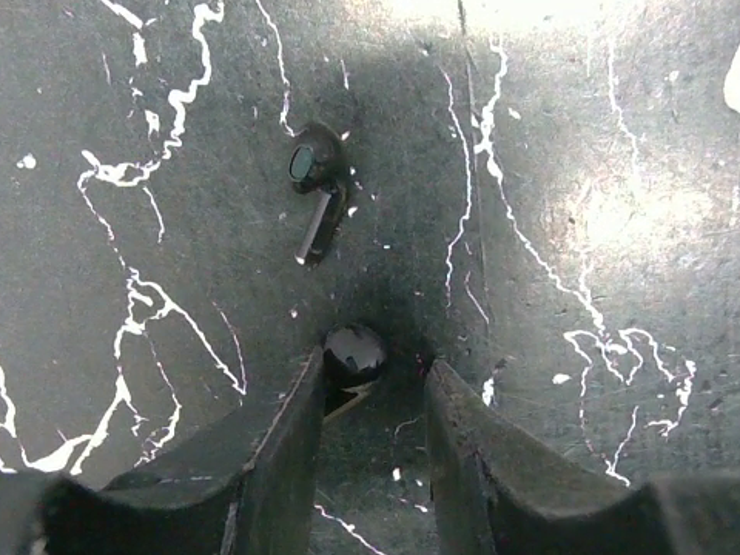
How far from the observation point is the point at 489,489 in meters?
0.07

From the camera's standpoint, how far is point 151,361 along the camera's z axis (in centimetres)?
15.5

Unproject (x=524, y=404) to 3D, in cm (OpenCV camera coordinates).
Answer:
(3.9, 3.2, 15.2)

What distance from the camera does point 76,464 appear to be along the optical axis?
0.552 ft

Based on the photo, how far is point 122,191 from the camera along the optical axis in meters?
0.14

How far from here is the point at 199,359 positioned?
6.08 inches

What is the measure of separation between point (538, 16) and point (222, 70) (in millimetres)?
67

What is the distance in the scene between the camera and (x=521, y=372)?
0.15 meters

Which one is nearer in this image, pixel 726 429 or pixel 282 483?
pixel 282 483

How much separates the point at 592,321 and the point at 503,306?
0.02m

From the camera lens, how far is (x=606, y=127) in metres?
0.13

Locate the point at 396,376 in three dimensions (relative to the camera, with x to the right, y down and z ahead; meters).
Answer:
(0.007, 0.025, 0.152)

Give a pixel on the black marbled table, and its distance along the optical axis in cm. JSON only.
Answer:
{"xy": [637, 225], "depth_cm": 13.5}

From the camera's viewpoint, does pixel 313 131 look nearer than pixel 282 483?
No

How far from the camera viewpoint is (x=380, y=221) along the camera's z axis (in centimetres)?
13.9

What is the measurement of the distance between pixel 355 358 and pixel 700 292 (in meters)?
0.08

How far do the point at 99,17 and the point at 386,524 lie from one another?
0.14 m

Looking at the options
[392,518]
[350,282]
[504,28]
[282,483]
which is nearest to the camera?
[282,483]
